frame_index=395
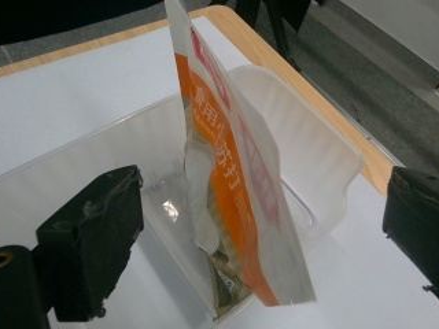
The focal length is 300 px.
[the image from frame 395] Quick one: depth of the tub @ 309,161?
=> ~25.4 cm.
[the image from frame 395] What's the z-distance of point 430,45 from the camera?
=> ~127.0 cm.
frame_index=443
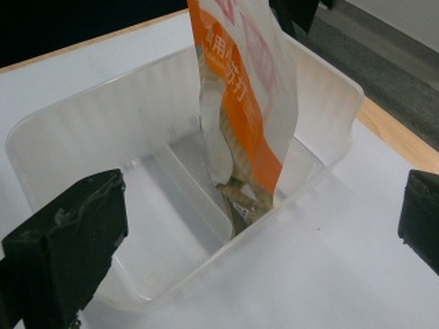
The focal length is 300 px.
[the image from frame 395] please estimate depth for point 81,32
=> ~126.1 cm.
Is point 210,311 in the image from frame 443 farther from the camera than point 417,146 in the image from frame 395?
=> No.
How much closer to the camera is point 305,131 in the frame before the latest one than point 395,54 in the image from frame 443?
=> 115.5 cm.
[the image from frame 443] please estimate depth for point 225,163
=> ~22.0 cm.
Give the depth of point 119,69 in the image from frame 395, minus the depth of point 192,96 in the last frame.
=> 7.6 cm.
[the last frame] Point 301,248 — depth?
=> ~24.9 cm.
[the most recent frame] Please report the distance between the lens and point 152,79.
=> ~24.6 cm.
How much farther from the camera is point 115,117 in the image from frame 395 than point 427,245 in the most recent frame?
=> 25.1 cm.
